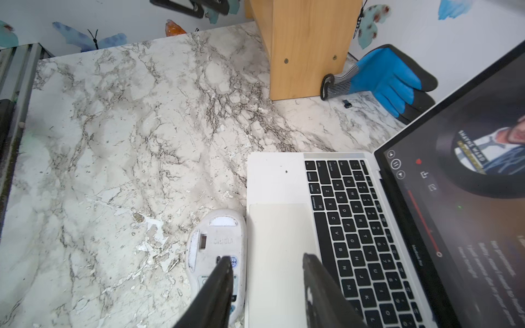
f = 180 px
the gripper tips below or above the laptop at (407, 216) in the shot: below
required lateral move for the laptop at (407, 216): right
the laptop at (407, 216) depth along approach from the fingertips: 13cm
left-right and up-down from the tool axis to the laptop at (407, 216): right 19cm, then down 8cm
